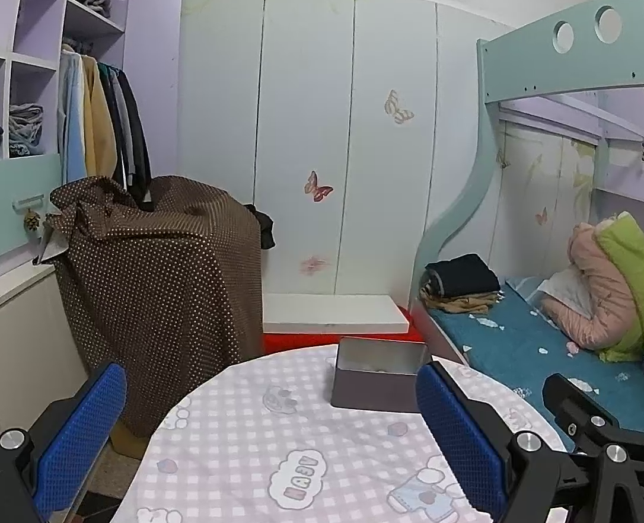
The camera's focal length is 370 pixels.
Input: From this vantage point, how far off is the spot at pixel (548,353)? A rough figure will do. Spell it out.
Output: one hundred seventeen centimetres
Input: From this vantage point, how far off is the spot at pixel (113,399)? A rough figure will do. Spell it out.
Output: nine centimetres
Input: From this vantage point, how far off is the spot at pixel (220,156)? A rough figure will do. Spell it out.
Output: one hundred forty-eight centimetres
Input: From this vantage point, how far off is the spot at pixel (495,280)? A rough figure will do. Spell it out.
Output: one hundred forty-eight centimetres
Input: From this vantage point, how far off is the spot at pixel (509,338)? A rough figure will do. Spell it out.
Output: one hundred twenty-eight centimetres
